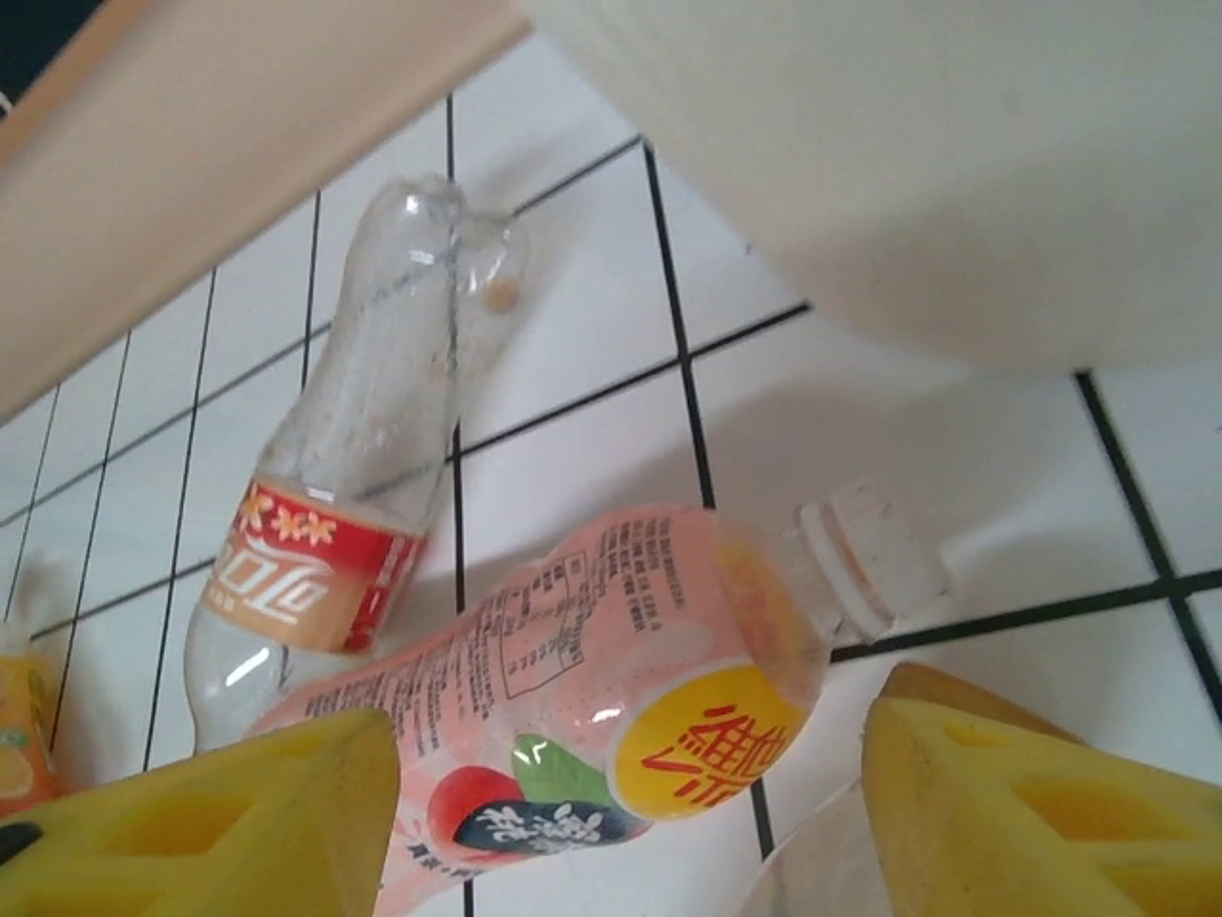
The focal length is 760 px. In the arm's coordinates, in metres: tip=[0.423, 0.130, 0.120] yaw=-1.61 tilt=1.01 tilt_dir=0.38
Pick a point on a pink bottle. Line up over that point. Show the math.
Pink bottle: at (611, 709)
Where the gripper would land: (882, 768)
Gap right in the image ≈ -0.031 m
Gap up in the image ≈ 0.010 m
Image right, in the arm's axes = (cos(yaw), sin(yaw)) = (cos(-1.61), sin(-1.61)) = (-0.039, -0.999)
Image up, in the arm's axes = (-sin(yaw), cos(yaw)) = (0.999, -0.039)
Move = gap right * image right + gap up * image up = -0.031 * (-0.039, -0.999) + 0.010 * (0.999, -0.039) = (0.011, 0.031) m
New position = tip + move = (0.423, 0.130) + (0.011, 0.031) = (0.434, 0.161) m
Distance to move = sqrt(0.011^2 + 0.031^2) = 0.033 m
Already lined up (within 0.02 m)? 0.033 >= 0.02, so no
